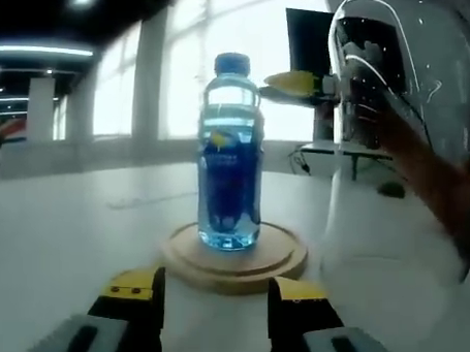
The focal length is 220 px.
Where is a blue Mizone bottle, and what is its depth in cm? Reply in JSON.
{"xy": [231, 118], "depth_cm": 19.9}
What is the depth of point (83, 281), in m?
0.17
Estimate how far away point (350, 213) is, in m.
0.40
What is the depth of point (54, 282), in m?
0.15
